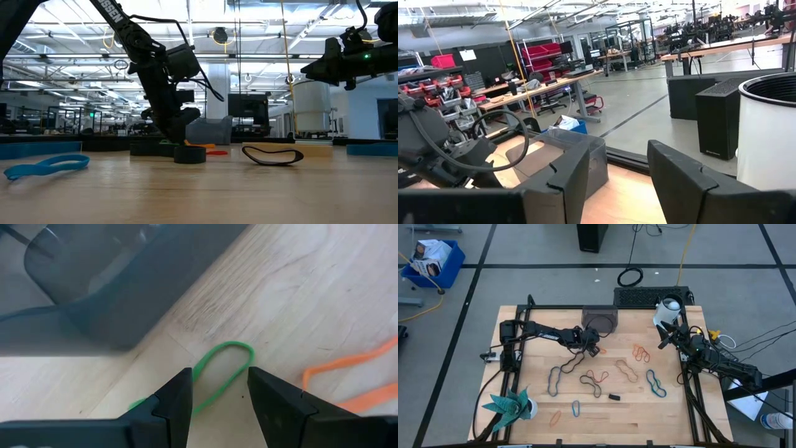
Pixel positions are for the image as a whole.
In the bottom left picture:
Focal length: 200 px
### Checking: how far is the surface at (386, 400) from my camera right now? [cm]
9.9 centimetres

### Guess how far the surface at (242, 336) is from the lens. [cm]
11.6 centimetres

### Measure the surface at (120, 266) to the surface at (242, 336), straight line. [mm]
95 millimetres

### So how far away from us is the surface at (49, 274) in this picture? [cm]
14.2 centimetres

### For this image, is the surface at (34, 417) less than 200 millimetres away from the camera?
yes

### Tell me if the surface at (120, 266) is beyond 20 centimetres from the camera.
no

